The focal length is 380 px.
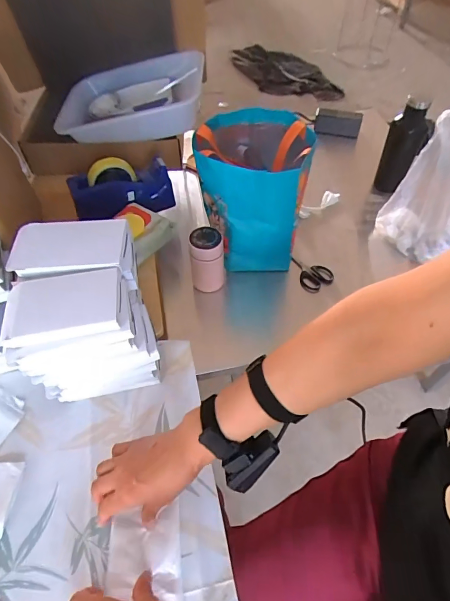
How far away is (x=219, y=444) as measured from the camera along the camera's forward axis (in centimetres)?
39.8

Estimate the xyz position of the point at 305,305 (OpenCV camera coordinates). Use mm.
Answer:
(183, 11, 860)

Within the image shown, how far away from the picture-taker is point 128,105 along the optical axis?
1000mm

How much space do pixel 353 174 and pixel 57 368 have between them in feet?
3.85

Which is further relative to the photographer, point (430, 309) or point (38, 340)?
point (38, 340)

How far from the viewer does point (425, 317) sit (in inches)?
11.56

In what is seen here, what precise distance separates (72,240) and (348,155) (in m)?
0.99

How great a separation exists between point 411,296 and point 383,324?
3.3 centimetres

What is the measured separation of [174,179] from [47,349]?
676 millimetres

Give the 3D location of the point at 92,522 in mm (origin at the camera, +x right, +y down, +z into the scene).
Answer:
(-169, 284, 484)

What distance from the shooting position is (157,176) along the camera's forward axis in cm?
81.2

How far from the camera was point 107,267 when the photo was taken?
0.50m

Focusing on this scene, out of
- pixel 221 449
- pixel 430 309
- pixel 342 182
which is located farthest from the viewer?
pixel 342 182

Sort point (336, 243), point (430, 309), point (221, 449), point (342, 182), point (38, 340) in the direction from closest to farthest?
point (430, 309)
point (221, 449)
point (38, 340)
point (336, 243)
point (342, 182)

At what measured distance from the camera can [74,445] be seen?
54.5 cm

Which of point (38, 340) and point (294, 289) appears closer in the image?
point (38, 340)

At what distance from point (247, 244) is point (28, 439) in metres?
0.50

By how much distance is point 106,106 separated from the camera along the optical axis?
960 millimetres

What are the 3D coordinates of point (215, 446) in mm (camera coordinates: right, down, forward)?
(-10, 154, 399)

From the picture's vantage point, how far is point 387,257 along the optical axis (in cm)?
82.0

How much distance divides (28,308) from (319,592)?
47.9 centimetres

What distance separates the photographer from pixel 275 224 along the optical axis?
2.362 feet

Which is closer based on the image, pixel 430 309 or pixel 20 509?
pixel 430 309
